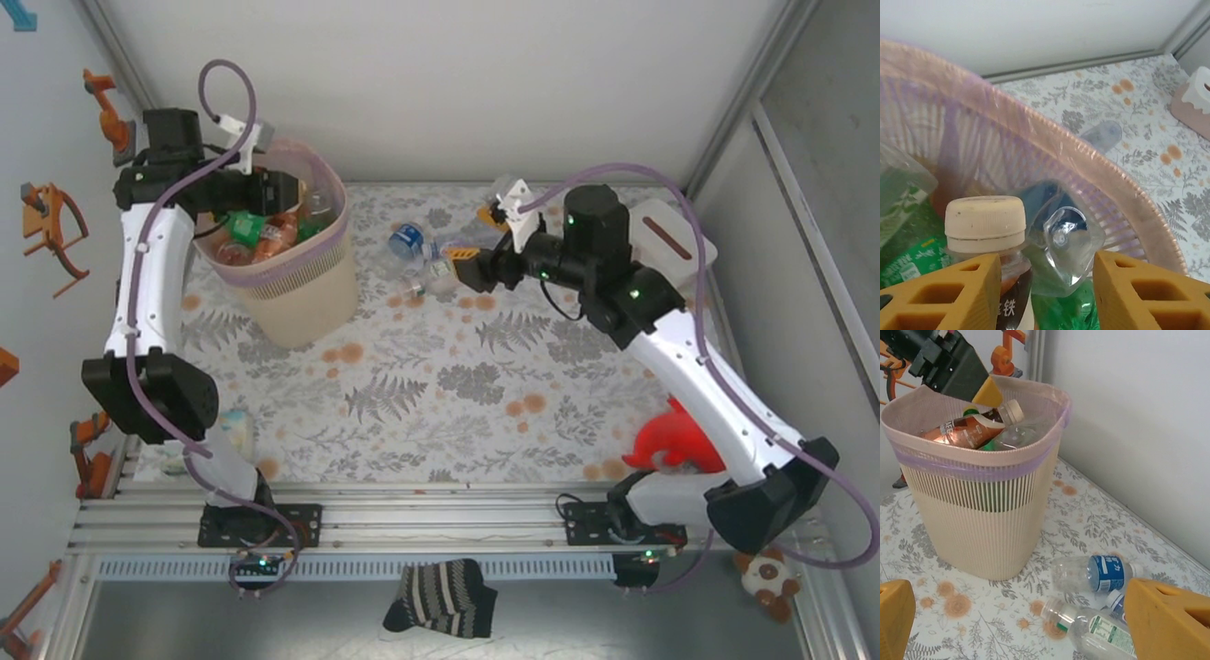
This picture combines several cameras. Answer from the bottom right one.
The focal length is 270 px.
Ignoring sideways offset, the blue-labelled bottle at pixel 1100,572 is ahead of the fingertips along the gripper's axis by 29.0 centimeters.
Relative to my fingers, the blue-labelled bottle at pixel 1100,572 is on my right.
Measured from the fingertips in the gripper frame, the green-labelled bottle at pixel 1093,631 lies 10.9 centimeters right, 28.2 centimeters down and 19.5 centimeters forward.
